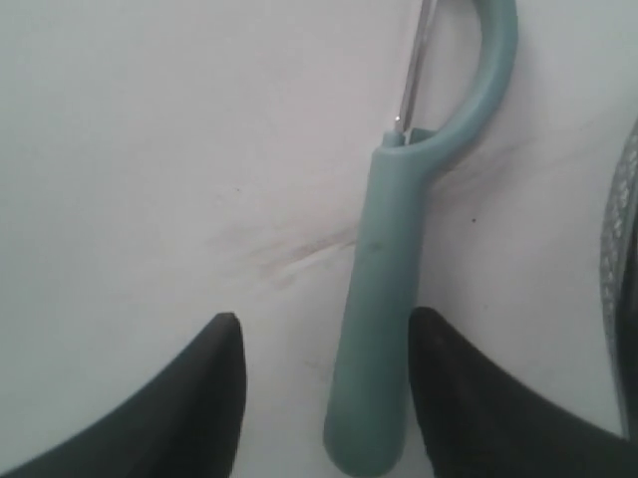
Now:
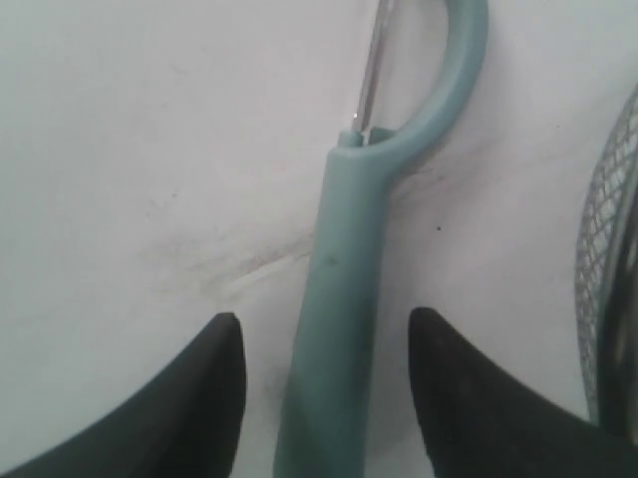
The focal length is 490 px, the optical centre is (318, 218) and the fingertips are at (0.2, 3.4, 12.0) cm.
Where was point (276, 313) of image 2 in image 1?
[325, 296]
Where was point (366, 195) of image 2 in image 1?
[407, 189]
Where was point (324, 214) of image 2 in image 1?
[369, 206]
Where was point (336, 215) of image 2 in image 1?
[380, 207]
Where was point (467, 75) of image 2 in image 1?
[499, 78]
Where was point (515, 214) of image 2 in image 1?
[545, 209]
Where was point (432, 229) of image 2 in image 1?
[467, 221]
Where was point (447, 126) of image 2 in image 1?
[481, 126]
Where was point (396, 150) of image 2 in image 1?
[434, 149]
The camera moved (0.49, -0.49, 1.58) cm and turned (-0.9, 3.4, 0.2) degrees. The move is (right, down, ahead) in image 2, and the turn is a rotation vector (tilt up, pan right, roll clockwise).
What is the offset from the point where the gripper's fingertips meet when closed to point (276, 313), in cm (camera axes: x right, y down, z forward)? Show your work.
Same point in image 1: (325, 296)
Lens distortion: small
With the camera's turn undone = (325, 296) rotated by (0.9, -3.4, -0.2) degrees = (296, 288)
Disparity in y = 288 - 313 = -25 px
Pixels from centre = 288 - 218 = 70 px
Depth = (focal length * move down - pixels from centre * move ahead) / disparity = (490 * (-0.49) - 70 * 1.58) / (-25) = (-240.1 - 110.6) / (-25) = -350.7 / (-25) = 14.0 cm
Right of the camera = (x - centre x) * depth / focal length = (276 - 318) * 14.0 / 490 = -1.2 cm
Down from the camera = (y - centre y) * depth / focal length = (313 - 218) * 14.0 / 490 = 2.7 cm
Offset = (right, down, depth) - fingertips = (-1.2, 2.7, 14.0) - (0.2, 3.4, 12.0) = (-1.4, -0.7, 2.0) cm
Would closing now pinch that exact spot? no
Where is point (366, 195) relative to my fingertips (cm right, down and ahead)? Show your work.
Same point in image 1: (407, 189)
Lens distortion: small
With the camera's turn undone = (407, 189) rotated by (0.9, -3.4, -0.2) degrees = (377, 181)
Disparity in y = 181 - 195 = -14 px
Pixels from centre = 181 - 218 = -37 px
Depth = (focal length * move down - pixels from centre * move ahead) / disparity = (490 * (-0.49) - (-37) * 1.58) / (-14) = (-240.1 - (-58.46)) / (-14) = -181.64 / (-14) = 13.0 cm
Right of the camera = (x - centre x) * depth / focal length = (366 - 318) * 13.0 / 490 = 1.3 cm
Down from the camera = (y - centre y) * depth / focal length = (195 - 218) * 13.0 / 490 = -0.6 cm
Offset = (right, down, depth) - fingertips = (1.3, -0.6, 13.0) - (0.2, 3.4, 12.0) = (1.1, -4.0, 1.0) cm
Would closing now pinch that exact spot? no
